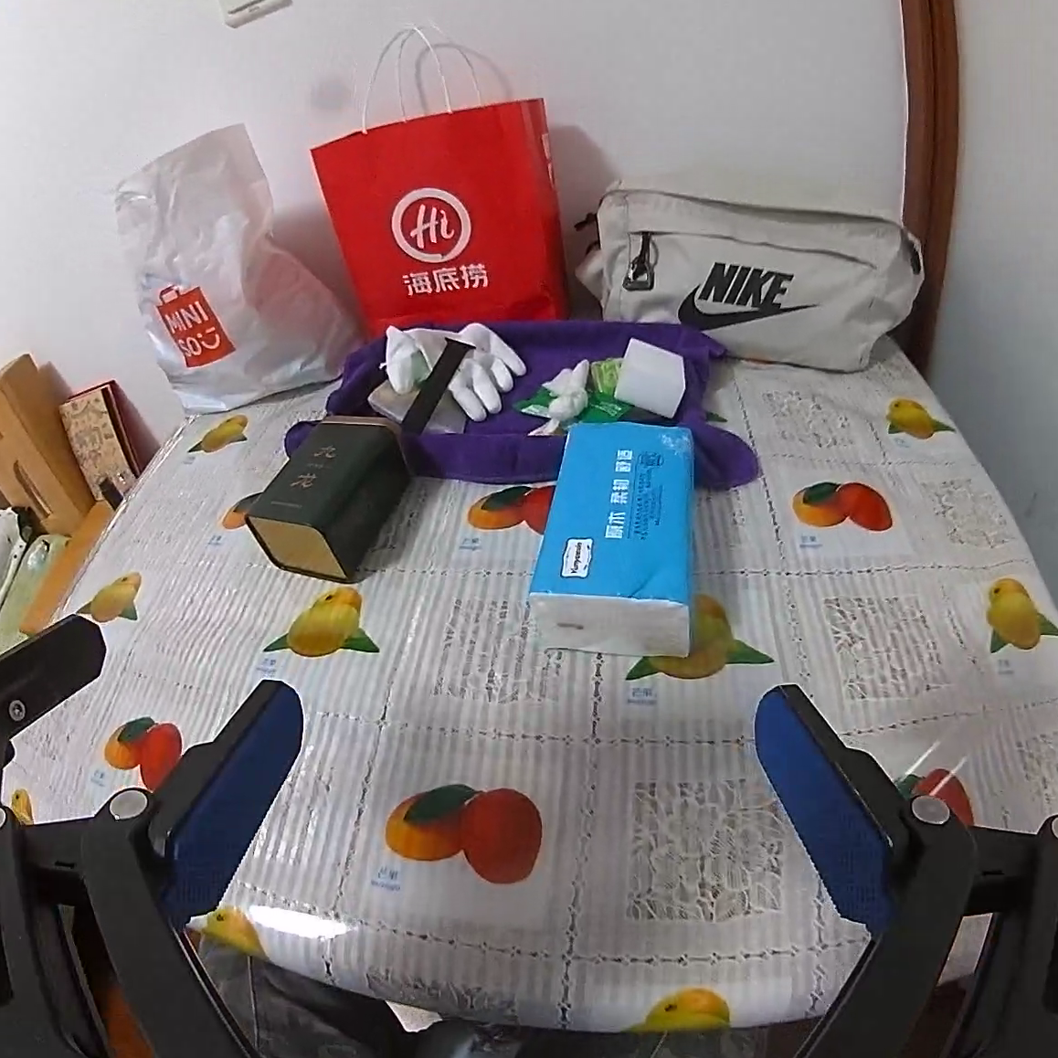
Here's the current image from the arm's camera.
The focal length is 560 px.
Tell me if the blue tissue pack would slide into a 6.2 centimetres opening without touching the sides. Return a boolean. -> false
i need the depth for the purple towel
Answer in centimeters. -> 43.3
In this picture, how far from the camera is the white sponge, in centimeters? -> 42.1
